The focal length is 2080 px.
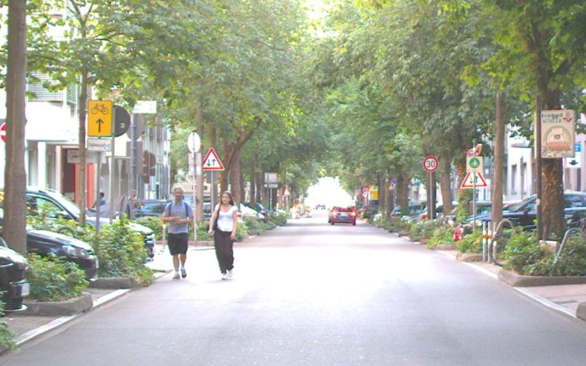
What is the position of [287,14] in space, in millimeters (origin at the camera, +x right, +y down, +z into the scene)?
(-178, -5444, 67939)

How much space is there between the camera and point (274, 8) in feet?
219

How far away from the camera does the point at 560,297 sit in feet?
109

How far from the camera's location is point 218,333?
82.9 feet

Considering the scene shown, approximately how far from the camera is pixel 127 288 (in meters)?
34.9

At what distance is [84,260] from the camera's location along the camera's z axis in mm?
33015

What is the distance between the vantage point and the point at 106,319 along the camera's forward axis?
28450mm

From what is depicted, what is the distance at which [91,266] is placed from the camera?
3283 centimetres

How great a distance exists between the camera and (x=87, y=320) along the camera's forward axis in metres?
28.3

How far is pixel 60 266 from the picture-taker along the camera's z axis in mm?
28672
